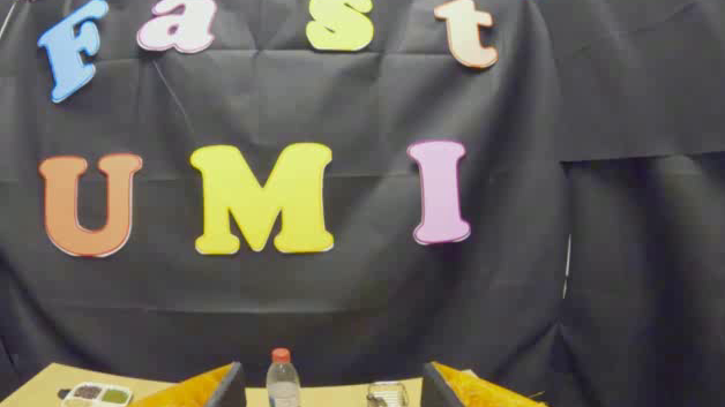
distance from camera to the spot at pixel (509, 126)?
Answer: Approximately 99.1 cm.
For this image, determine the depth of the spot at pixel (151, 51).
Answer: Approximately 81.9 cm.
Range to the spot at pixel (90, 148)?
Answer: It's about 78.8 cm away.
